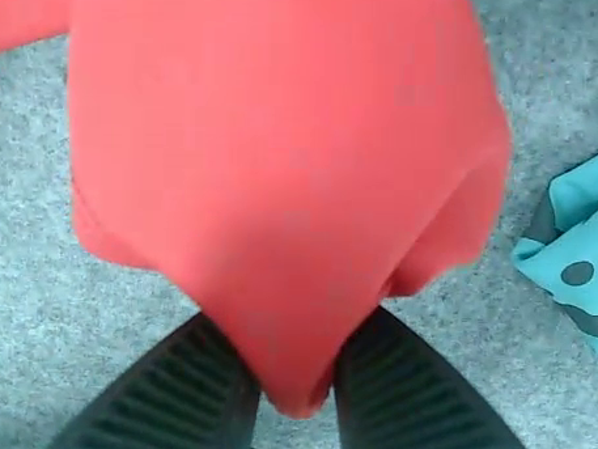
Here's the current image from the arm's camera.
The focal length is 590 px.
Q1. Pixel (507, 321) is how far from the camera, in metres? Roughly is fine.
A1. 0.24 metres or so.

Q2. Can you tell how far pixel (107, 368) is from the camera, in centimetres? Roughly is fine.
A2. Maybe 27 centimetres.

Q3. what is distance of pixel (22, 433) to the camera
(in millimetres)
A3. 290 millimetres or so.

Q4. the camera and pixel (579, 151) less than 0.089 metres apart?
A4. No.

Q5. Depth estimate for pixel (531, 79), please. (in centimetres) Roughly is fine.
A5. Somewhere near 20 centimetres.

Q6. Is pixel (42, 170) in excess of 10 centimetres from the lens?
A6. Yes.

